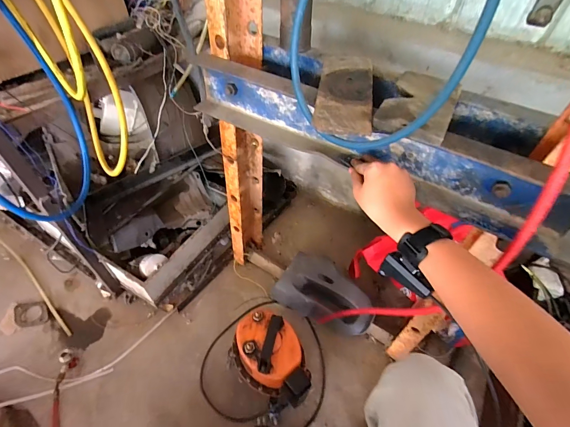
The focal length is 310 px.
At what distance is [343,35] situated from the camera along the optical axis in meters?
0.870

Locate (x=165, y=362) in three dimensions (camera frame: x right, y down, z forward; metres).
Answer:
(-0.329, 0.411, 0.879)

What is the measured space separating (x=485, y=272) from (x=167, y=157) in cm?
99.6

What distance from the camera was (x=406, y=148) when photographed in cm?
47.6

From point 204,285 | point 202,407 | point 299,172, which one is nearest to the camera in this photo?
point 202,407

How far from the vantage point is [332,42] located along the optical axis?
0.867m

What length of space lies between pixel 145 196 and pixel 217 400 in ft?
2.126

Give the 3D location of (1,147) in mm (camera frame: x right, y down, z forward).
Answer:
(-515, -120, 576)

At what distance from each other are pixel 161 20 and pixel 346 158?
65.8 cm

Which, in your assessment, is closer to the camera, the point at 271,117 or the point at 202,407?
the point at 271,117

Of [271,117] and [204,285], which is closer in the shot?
[271,117]

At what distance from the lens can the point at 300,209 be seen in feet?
4.047

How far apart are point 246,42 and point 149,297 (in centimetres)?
69.3

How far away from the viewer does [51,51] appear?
2.090 ft

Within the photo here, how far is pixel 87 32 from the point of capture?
1.789 feet

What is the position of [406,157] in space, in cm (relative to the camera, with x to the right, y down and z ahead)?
(18.9, -8.8, 48.2)

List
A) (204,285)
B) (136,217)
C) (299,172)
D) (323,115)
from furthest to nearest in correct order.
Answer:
(299,172)
(204,285)
(136,217)
(323,115)

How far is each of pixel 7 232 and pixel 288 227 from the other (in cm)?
98.2

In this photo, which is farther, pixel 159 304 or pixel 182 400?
pixel 159 304

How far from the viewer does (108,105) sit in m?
1.167

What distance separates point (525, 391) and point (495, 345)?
3.9 cm

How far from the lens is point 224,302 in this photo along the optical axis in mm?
978

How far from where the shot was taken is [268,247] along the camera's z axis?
1128 mm
